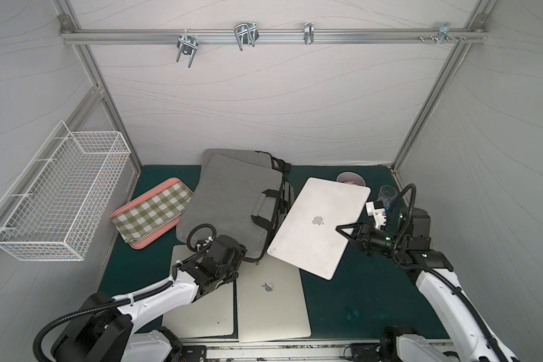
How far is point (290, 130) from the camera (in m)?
1.143
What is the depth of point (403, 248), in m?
0.622
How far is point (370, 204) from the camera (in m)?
0.765
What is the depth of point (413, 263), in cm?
58.3
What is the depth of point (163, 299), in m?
0.522
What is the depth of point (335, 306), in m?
0.842
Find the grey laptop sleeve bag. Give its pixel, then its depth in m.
(249, 202), 0.981 m
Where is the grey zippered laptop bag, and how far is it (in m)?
(265, 159), 1.160 m
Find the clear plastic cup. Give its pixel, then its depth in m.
(385, 193), 1.068 m
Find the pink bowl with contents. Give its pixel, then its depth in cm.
(354, 178), 114.3 cm
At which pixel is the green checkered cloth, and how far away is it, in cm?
(137, 222), 104.2 cm
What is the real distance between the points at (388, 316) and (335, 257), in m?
0.299
